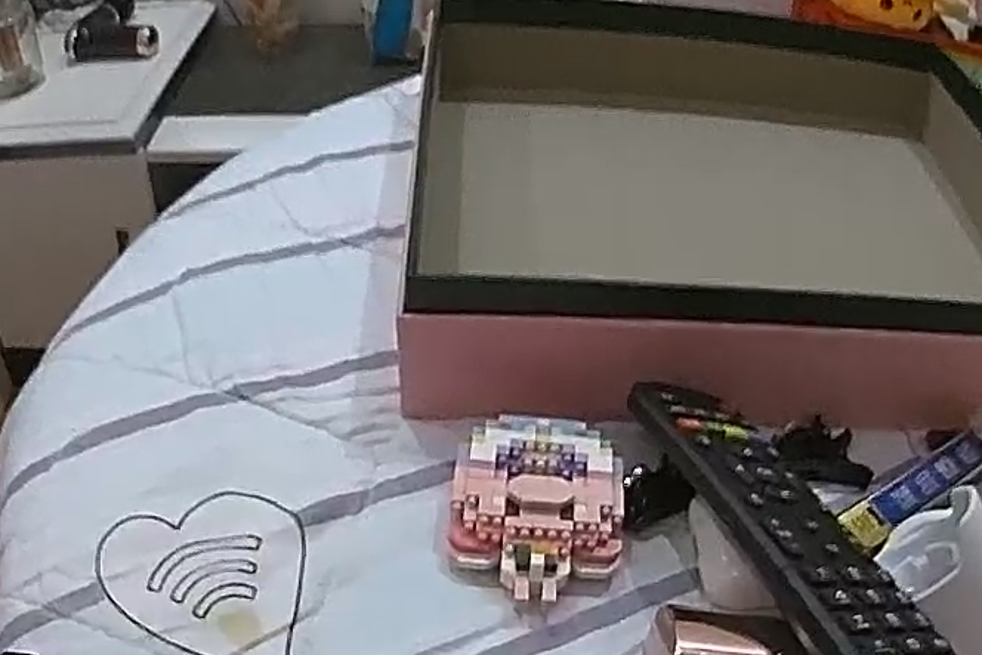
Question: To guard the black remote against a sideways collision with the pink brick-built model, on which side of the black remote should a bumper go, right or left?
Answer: left

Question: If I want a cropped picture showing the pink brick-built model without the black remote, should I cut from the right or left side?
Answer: right

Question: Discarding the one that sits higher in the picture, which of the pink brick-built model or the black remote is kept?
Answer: the black remote

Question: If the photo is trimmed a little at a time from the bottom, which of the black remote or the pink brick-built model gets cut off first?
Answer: the black remote

